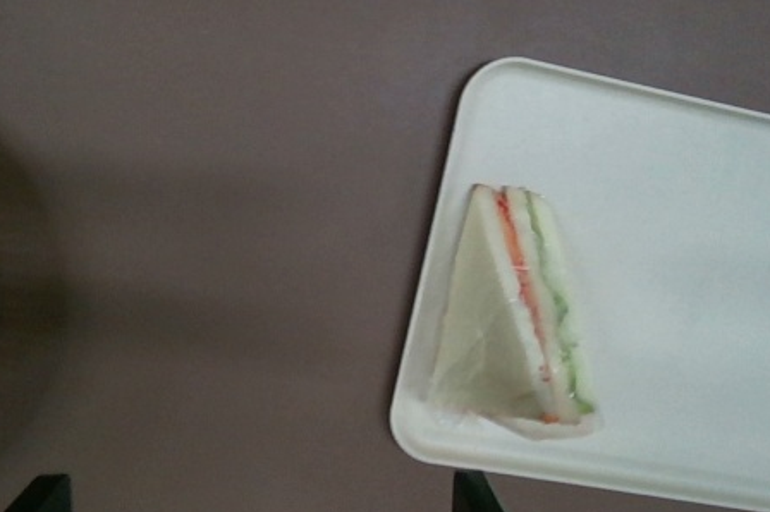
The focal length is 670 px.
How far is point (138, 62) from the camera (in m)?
0.397
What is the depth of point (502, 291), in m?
0.373
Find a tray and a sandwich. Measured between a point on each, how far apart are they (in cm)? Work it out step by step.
Tray: pixel (733, 236), depth: about 43.7 cm
Sandwich: pixel (511, 368), depth: about 35.8 cm
Difference across the image: about 17.9 cm
Depth difference = 43.7 - 35.8 = 7.9 cm
Straight-line distance = sqrt(difference across the image^2 + depth difference^2) = sqrt(17.9^2 + 7.9^2) = 19.6 cm
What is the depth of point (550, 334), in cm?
35.8
